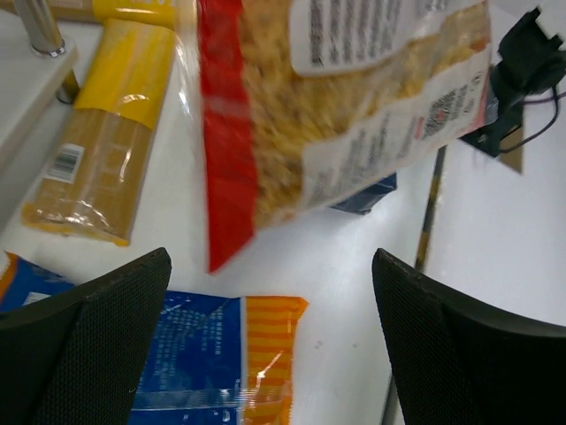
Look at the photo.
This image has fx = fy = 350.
How far back from the lens is the point seen at (40,27)? Report lengths in centimeters. Tell me briefly.
That's 29.1 centimeters.

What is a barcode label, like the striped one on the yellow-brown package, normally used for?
It is normally scanned to identify a product.

If you stretched a string from the point at (22,70) straight to the point seen at (40,27), how long would it be? Report lengths in centimeters. Tell me briefly.
Straight line: 4.1 centimeters.

Which sits in front relative to the camera, the blue-and-orange bag seen at (203,363) or the point at (540,204)? Tell me briefly.
The blue-and-orange bag seen at (203,363) is nearer.

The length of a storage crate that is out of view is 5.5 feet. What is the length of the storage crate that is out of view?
The storage crate is 5.5 feet long.

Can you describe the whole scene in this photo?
Several packaged items in colourful wrappers lie on or above a pale surface, seen from between two dark gripper fingers. A blurry package with red edges is close to the camera at the top, with yellow-brown packages to the left and a blue one with an orange end below. Part of a light-coloured structure with a metal post shows at the upper left.

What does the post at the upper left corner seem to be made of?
It seems to be made of shiny metal.

